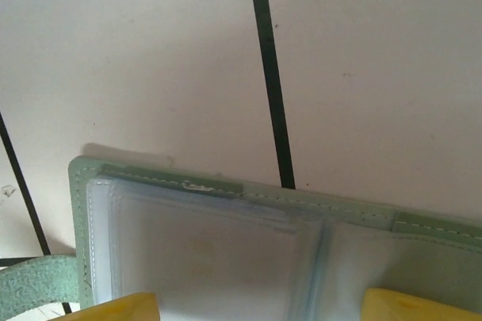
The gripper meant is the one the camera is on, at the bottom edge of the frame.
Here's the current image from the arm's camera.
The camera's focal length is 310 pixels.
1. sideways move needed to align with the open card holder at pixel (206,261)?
1.6 centimetres to the left
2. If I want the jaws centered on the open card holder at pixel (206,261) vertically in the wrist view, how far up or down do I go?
1.2 centimetres up
